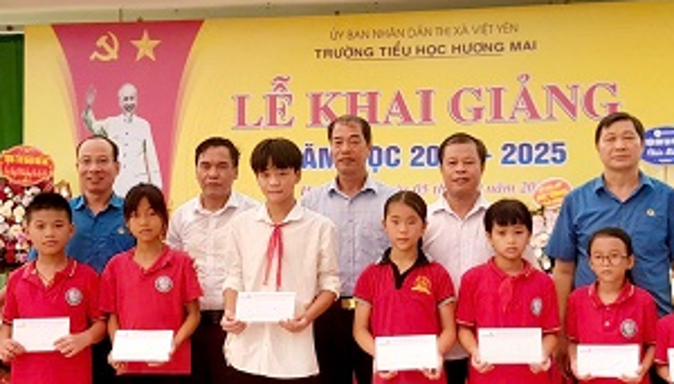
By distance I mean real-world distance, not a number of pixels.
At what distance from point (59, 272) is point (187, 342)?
47cm

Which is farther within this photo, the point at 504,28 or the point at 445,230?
the point at 504,28

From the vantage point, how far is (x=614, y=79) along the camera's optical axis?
712cm

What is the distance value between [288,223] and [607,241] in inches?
38.2

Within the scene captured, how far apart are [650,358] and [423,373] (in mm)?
679

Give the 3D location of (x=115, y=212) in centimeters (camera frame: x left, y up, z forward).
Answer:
(78, -7, 391)

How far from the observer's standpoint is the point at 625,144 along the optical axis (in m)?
3.58

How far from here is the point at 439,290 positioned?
11.4 feet

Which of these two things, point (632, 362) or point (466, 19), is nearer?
point (632, 362)

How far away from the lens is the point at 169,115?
7432 millimetres

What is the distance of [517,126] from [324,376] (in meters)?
3.70

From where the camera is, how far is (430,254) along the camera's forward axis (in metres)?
3.72

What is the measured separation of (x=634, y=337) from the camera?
3396 mm

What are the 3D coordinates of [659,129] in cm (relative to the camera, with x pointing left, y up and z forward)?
(-198, 38, 703)

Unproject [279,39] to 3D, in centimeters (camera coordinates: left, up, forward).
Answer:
(38, 100, 736)

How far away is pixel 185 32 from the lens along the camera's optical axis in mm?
7454

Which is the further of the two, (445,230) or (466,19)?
(466,19)

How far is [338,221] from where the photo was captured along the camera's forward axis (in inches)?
154

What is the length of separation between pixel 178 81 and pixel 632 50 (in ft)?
9.53

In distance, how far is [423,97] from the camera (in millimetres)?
7258

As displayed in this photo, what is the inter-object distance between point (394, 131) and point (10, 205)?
2485 mm
